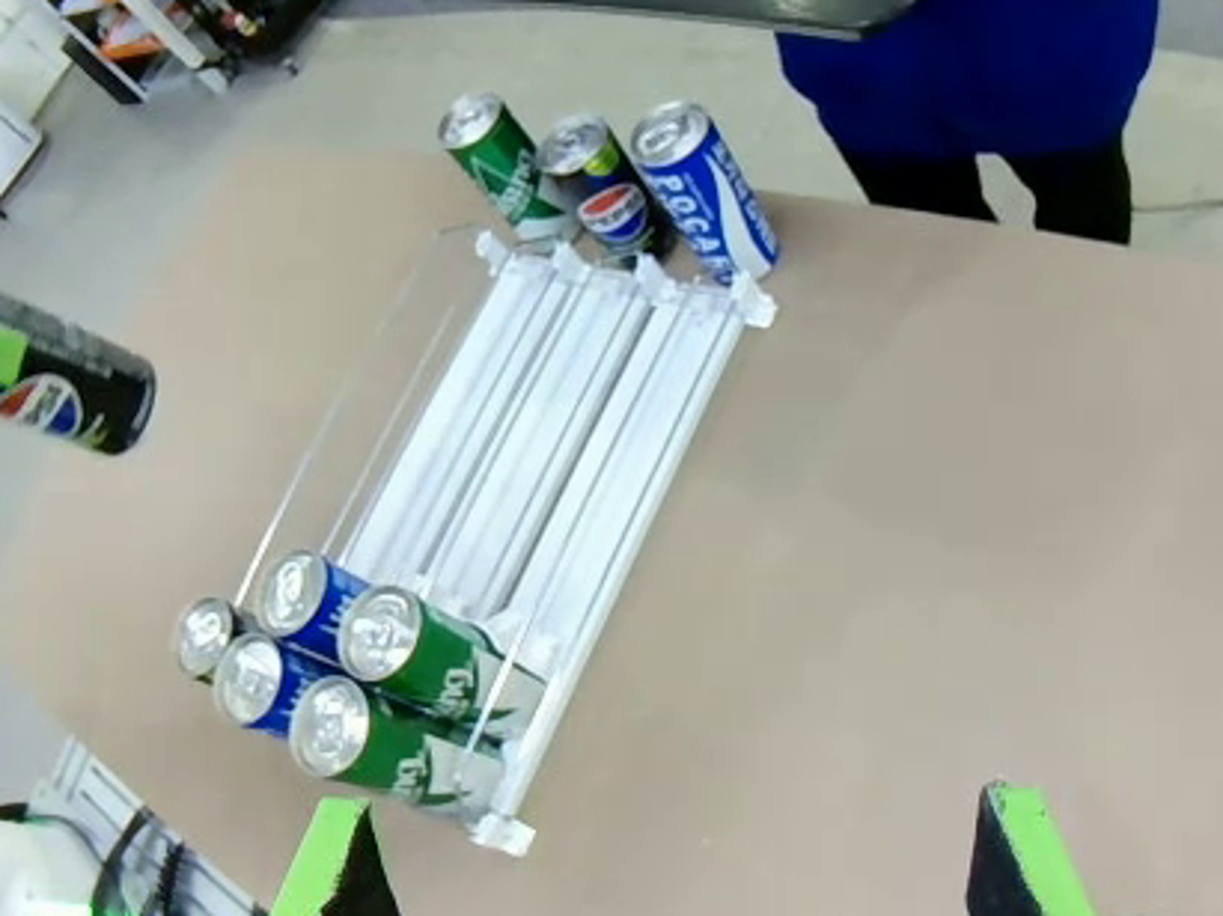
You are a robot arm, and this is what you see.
Operator: Ignore everything else; how wide is the can at [679, 150]? In cm, please.
Robot: 5.3 cm.
Operator: The can at [679, 150] or the rack at [507, 441]: which one is nearer the camera?
Robot: The can.
